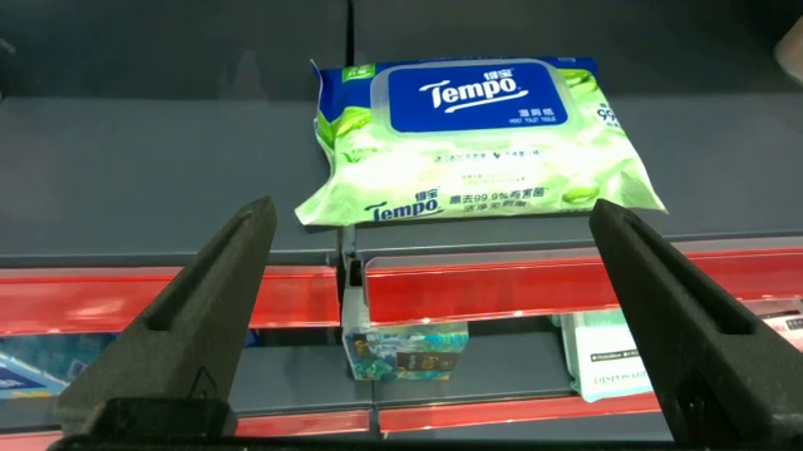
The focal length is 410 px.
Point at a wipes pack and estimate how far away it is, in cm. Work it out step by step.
Location: (461, 138)
Edge pixels: (322, 146), (621, 130)
Span in pixels = √((621 - 322)² + (146 - 130)²) = 299 px
Actual span ≈ 16.6 cm
Distance from the camera = focal length · actual span / span in pixels = 410 · 16.6 / 299 = 22.8 cm
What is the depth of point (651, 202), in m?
0.22
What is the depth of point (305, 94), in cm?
30.6
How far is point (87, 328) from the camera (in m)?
0.24
